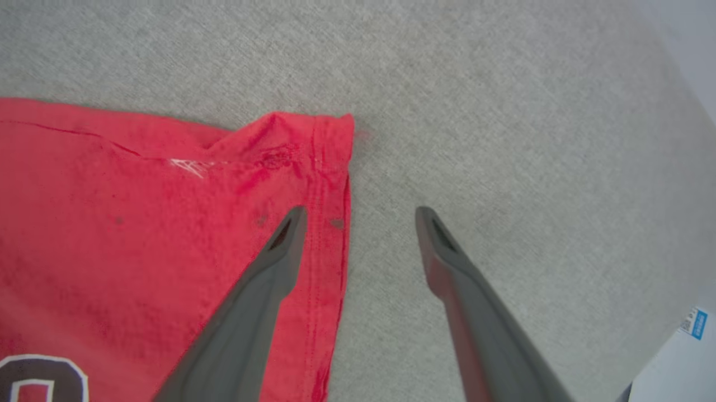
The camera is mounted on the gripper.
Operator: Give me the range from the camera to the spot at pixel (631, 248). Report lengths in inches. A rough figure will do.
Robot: The depth is 8 in.
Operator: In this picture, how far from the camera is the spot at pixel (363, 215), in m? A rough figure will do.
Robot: About 0.16 m from the camera.
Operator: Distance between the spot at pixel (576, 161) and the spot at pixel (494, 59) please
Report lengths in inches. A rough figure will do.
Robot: It's about 3 in.
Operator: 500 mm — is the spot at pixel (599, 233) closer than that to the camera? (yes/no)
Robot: yes
